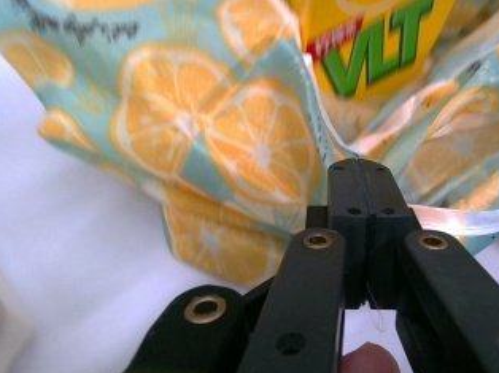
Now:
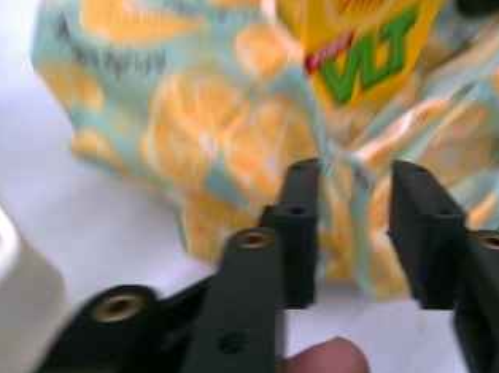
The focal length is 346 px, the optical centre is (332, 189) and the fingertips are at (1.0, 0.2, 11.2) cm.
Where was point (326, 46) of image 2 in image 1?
[330, 34]
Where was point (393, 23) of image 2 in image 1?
[405, 10]
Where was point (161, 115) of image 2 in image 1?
[134, 93]
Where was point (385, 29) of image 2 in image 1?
[396, 17]
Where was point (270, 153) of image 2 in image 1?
[259, 142]
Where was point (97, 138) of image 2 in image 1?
[65, 118]
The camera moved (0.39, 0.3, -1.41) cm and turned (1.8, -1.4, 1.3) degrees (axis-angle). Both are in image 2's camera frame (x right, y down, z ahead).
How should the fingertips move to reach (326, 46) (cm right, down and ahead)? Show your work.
Same point in image 1: (330, 34)
Lens distortion: small
With the camera's turn undone = (330, 34) rotated by (-1.8, 1.4, -1.3) degrees = (335, 47)
Disparity in x = 335 - 326 = 9 px, too small to triangulate
Estimated depth ~ 14.8 cm
Right of the camera = (x - centre x) * depth / focal length = (326 - 332) * 14.8 / 346 = -0.3 cm
Down from the camera = (y - centre y) * depth / focal length = (46 - 189) * 14.8 / 346 = -6.1 cm
From the fingertips = (right, down, depth) - fingertips = (-0.3, -6.1, 14.8) - (1.0, 0.2, 11.2) = (-1.3, -6.3, 3.6) cm
Between the fingers? no
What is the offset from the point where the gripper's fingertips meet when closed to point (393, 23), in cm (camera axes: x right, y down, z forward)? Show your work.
Same point in image 1: (405, 10)
Lens distortion: small
With the camera's turn undone = (405, 10) rotated by (-1.8, 1.4, -1.3) degrees = (409, 21)
Disparity in x = 409 - 393 = 16 px
Pixels from centre = 409 - 332 = 77 px
Depth = (focal length * move right - pixels from centre * move ahead) / disparity = (346 * 0.39 - 77 * (-1.41)) / 16 = (134.94 - (-108.57)) / 16 = 243.51 / 16 = 15.2 cm
Right of the camera = (x - centre x) * depth / focal length = (393 - 332) * 15.2 / 346 = 2.7 cm
Down from the camera = (y - centre y) * depth / focal length = (23 - 189) * 15.2 / 346 = -7.3 cm
From the fingertips = (right, down, depth) - fingertips = (2.7, -7.3, 15.2) - (1.0, 0.2, 11.2) = (1.7, -7.5, 4.0) cm
Between the fingers? no
